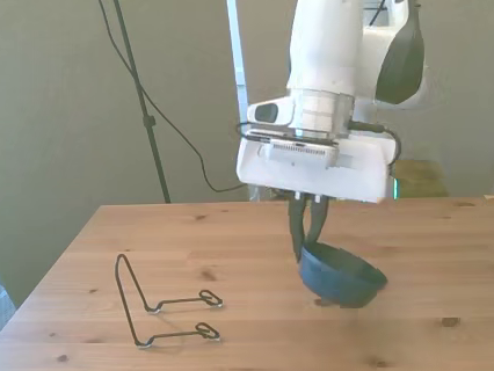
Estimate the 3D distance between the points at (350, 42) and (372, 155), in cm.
13.2
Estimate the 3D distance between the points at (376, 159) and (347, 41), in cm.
13.9
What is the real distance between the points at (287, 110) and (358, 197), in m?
0.14
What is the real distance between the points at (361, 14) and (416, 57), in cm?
10.1
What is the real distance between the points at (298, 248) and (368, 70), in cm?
25.1
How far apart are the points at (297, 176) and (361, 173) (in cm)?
8.2
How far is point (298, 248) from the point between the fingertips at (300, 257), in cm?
1.9
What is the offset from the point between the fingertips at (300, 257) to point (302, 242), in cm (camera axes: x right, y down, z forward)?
0.2, -2.1, -1.7
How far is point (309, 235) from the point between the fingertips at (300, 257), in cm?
3.9
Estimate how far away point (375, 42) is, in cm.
58.5
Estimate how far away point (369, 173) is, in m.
0.55
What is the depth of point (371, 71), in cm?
59.1
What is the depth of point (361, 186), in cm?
55.9
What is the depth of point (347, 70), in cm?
53.3
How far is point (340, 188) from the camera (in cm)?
56.7
